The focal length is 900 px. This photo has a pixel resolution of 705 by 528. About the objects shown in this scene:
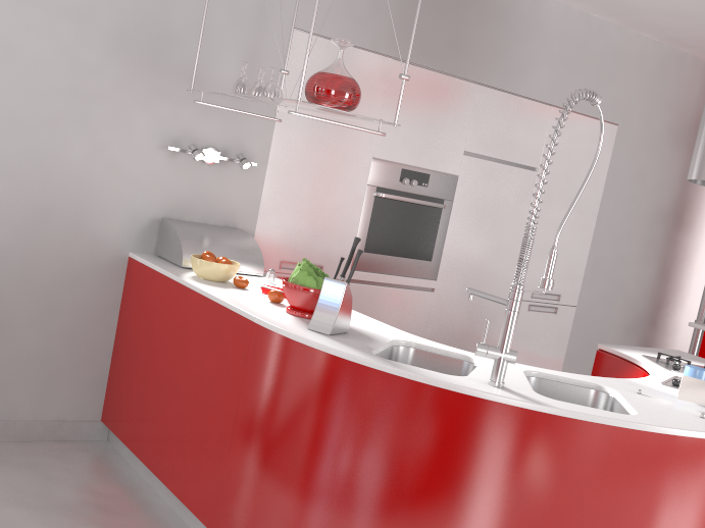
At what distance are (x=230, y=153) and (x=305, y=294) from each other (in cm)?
128

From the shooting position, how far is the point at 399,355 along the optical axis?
3.18 meters

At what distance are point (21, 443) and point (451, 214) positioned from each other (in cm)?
253

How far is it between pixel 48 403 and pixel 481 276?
2.52 meters

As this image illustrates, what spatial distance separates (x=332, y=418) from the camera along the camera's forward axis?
9.14 feet

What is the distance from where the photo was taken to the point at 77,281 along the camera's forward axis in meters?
3.94

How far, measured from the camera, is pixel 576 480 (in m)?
2.60

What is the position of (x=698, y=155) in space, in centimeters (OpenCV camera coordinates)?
(134, -42, 351)

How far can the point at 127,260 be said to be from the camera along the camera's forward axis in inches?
159

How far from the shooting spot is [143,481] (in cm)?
374

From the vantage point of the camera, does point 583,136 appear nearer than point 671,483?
No

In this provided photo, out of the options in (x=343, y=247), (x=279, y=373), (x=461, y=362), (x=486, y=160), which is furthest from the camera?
(x=486, y=160)

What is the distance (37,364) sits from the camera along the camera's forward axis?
3909mm

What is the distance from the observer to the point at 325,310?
3028mm

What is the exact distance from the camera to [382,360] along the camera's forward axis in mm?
2758

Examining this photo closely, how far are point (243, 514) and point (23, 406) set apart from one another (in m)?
1.40

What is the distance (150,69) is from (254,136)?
1.93 feet

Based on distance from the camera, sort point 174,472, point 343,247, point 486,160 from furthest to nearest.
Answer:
point 486,160
point 343,247
point 174,472

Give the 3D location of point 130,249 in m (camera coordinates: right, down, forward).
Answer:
(-0.99, -0.07, 4.04)

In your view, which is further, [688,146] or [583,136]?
[688,146]

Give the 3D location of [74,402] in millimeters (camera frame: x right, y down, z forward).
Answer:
(-1243, 619, 4038)

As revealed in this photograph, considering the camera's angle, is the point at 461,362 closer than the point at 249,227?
Yes

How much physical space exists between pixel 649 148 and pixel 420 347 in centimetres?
334
